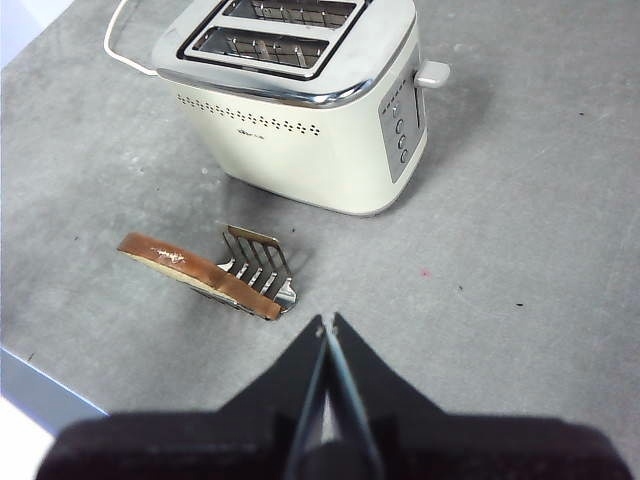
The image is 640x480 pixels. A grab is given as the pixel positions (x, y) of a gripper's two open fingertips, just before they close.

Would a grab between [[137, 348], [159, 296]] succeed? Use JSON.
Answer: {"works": false, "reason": "misses"}

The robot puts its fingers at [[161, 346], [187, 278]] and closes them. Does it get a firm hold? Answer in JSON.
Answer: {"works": false, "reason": "finger_hits_object"}

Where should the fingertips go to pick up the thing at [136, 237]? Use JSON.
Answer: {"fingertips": [[173, 294], [191, 247]]}

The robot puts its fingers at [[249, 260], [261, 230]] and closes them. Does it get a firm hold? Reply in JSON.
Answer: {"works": true}

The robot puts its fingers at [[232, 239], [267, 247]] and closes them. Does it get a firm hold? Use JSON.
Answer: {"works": false, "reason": "too_narrow"}

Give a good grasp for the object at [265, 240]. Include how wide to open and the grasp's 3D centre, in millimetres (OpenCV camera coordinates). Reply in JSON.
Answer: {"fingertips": [[250, 266], [270, 227]], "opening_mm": 49, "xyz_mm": [-71, 8, 472]}

